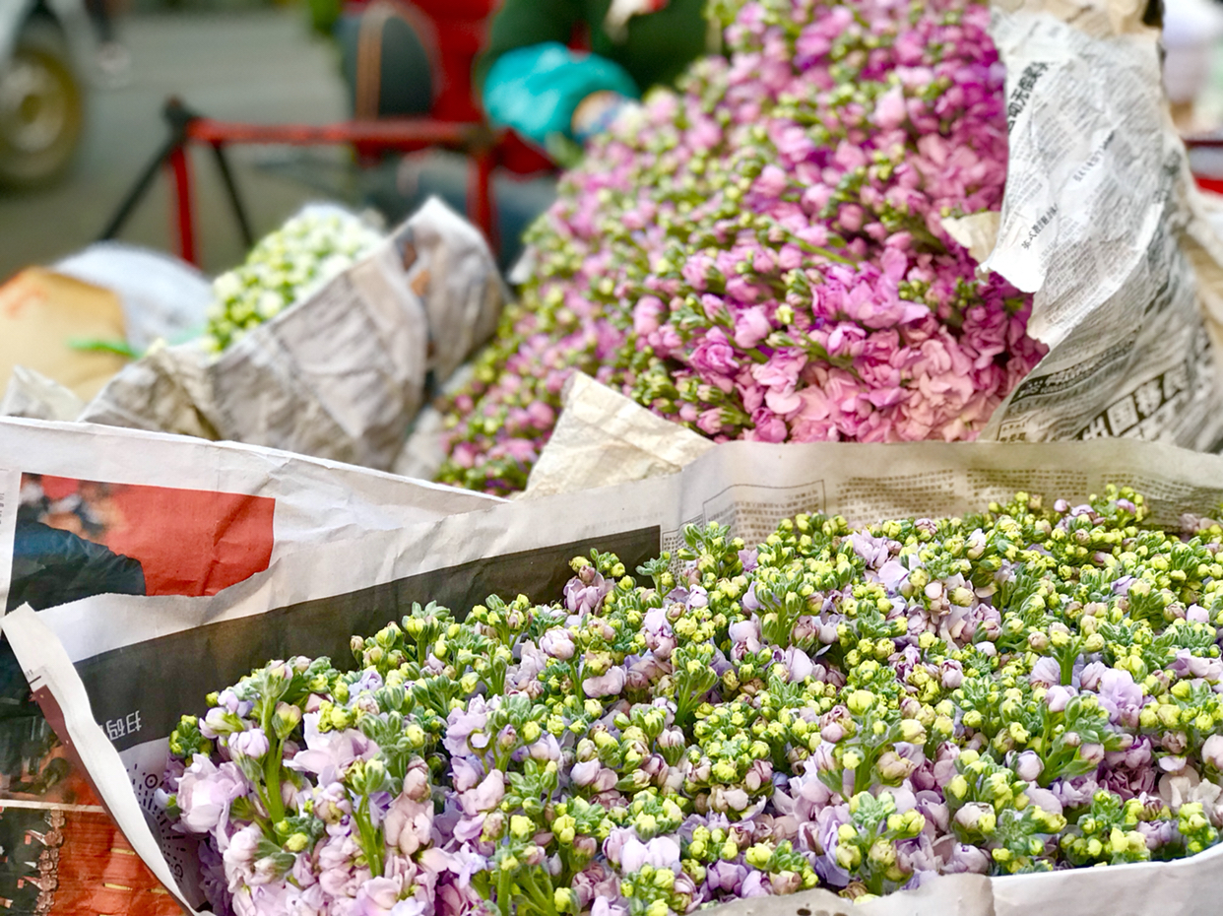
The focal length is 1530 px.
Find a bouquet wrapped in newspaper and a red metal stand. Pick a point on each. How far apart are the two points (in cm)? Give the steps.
Bouquet wrapped in newspaper: at (322, 339), depth ≈ 125.9 cm
Red metal stand: at (307, 135), depth ≈ 171.0 cm
Offset across the image ≈ 28.1 cm
Depth offset = 171.0 - 125.9 = 45.1 cm
Total distance = sqrt(offset across the image^2 + depth offset^2) = sqrt(28.1^2 + 45.1^2) = 53.1 cm
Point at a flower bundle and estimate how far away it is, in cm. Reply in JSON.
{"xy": [286, 271], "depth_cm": 134.2}
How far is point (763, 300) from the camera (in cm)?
108.6
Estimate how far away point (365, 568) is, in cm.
94.2
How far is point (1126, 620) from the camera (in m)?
0.898
